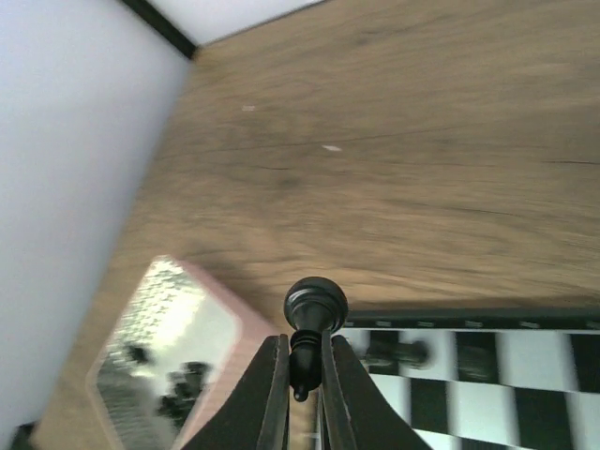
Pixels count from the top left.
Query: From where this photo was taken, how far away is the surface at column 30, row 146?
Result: 56.0 cm
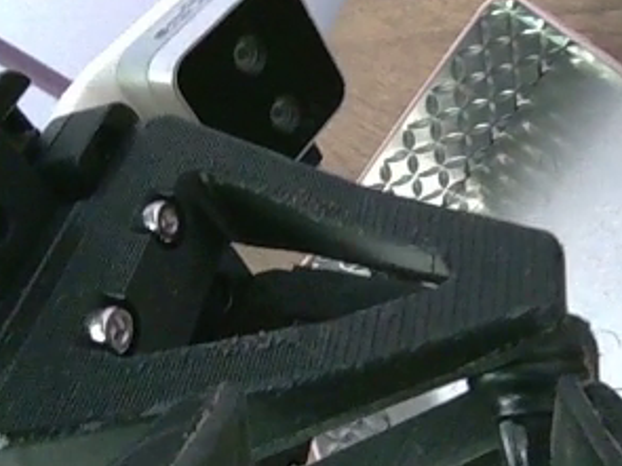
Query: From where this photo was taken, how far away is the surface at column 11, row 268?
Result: 13.2 cm
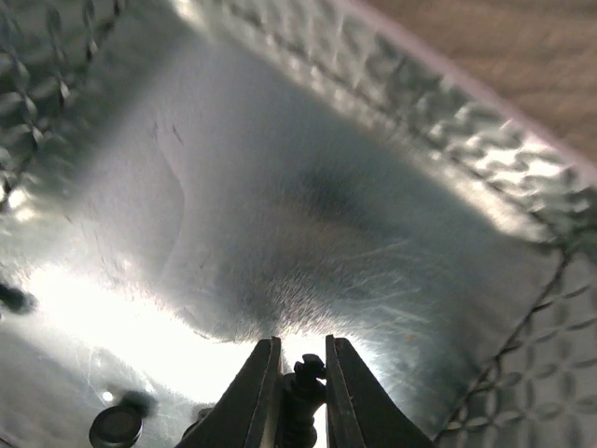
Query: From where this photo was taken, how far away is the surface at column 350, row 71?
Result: 10.9 cm
